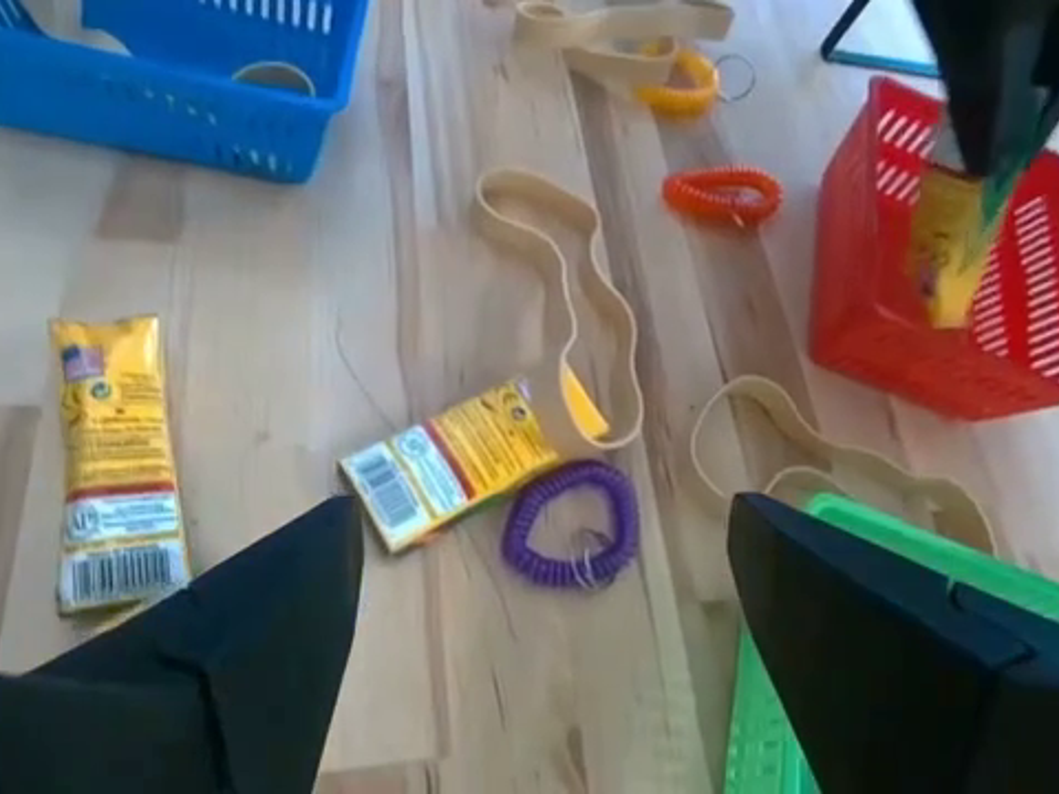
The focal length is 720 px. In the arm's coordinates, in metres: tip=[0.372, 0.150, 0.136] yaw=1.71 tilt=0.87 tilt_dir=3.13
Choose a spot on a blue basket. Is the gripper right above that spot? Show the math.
Blue basket: at (126, 80)
Where the gripper would land: (448, 658)
Error right in the image ≈ -0.128 m
Error up in the image ≈ 0.177 m
Image right, in the arm's axes = (cos(yaw), sin(yaw)) = (cos(1.71), sin(1.71)) = (-0.139, 0.990)
Image up, in the arm's axes = (-sin(yaw), cos(yaw)) = (-0.990, -0.139)
Move = error right × image right + error up × image up = -0.128 × (-0.139, 0.990) + 0.177 × (-0.990, -0.139) = (-0.157, -0.151) m
New position = tip + move = (0.372, 0.150) + (-0.157, -0.151) = (0.215, -0.001) m
Distance to move = √((-0.157)² + (-0.151)²) = 0.218 m
Lined up (within 0.02 m)? 0.218 ≥ 0.02, so no
